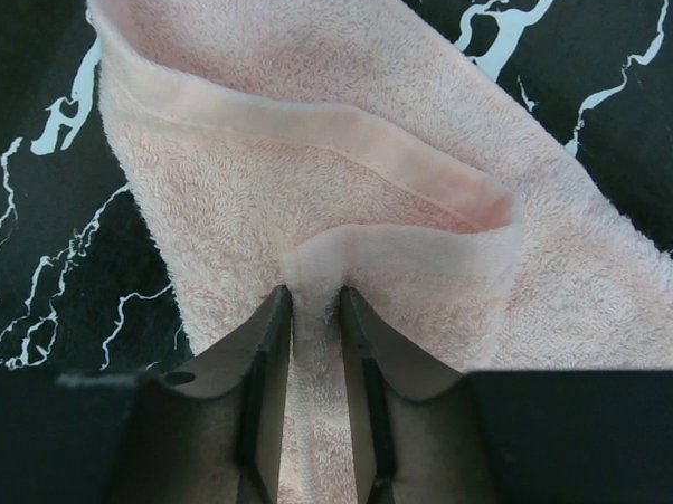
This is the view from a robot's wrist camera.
> Determine how far the end effector tips are from the towel at <306, 141>.
A: 2 centimetres
B: 5 centimetres
B
